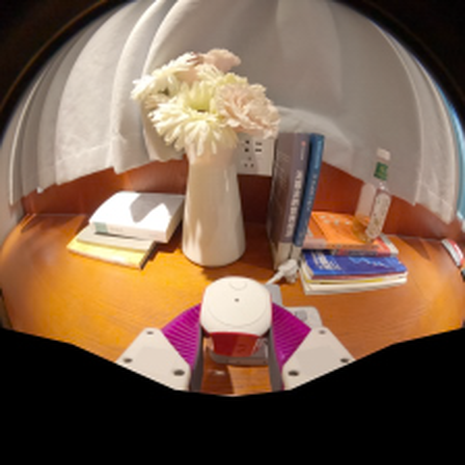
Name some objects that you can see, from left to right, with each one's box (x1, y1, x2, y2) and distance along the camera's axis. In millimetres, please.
- yellow book: [66, 237, 156, 268]; 316 mm
- white thick book: [89, 191, 185, 243]; 358 mm
- flower: [131, 50, 280, 156]; 176 mm
- white vase: [183, 149, 245, 268]; 296 mm
- white power plug: [237, 135, 276, 176]; 348 mm
- gray upright book: [266, 133, 309, 270]; 233 mm
- white power plug: [266, 259, 299, 284]; 287 mm
- blue upright book: [291, 133, 324, 259]; 201 mm
- blue paperback book: [303, 249, 407, 278]; 302 mm
- orange book: [303, 212, 399, 255]; 357 mm
- clear glass bottle: [353, 149, 392, 243]; 262 mm

